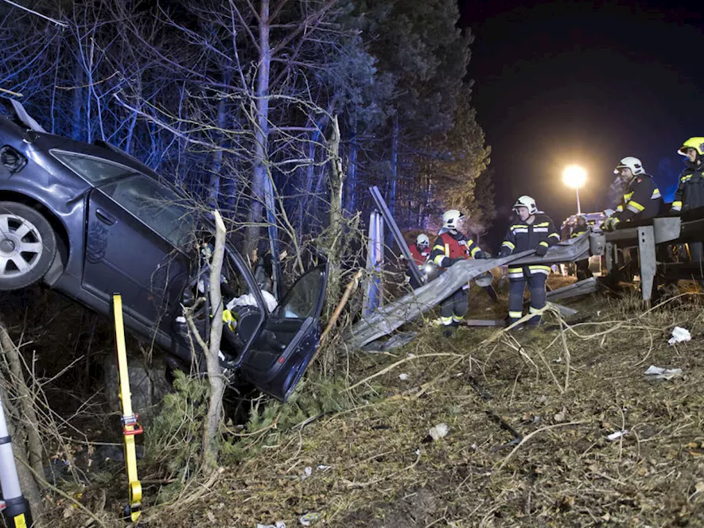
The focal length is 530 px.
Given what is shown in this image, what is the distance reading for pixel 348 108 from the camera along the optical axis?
1343 centimetres

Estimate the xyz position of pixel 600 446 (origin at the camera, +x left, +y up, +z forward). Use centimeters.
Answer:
(-129, -95, 283)

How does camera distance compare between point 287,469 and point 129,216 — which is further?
point 129,216

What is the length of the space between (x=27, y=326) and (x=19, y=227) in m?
2.18

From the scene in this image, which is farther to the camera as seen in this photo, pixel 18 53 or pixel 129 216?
pixel 18 53

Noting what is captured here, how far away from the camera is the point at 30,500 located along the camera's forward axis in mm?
3408

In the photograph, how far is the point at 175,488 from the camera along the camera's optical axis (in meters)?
3.52

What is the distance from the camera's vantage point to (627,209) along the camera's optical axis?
7612 millimetres

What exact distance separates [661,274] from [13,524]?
6.50 metres

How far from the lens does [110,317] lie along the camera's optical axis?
14.6 feet

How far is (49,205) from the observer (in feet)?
13.4

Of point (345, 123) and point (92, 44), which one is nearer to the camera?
point (92, 44)

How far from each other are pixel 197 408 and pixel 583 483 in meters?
2.70

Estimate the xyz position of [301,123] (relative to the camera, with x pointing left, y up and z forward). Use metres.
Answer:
(1.50, 4.14, 15.50)

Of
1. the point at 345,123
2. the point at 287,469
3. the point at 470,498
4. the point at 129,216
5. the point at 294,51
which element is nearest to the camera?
the point at 470,498

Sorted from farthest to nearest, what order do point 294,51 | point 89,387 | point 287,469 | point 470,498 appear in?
point 294,51 > point 89,387 > point 287,469 > point 470,498

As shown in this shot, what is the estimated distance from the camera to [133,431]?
3.12 metres

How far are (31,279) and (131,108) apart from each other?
2.08m

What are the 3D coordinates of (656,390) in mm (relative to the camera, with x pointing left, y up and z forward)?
(-1861, -772, 3356)

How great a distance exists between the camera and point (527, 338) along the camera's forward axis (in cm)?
574

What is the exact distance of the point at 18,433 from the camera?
11.4 ft

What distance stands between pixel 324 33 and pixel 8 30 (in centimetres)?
636

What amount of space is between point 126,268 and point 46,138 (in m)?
1.25
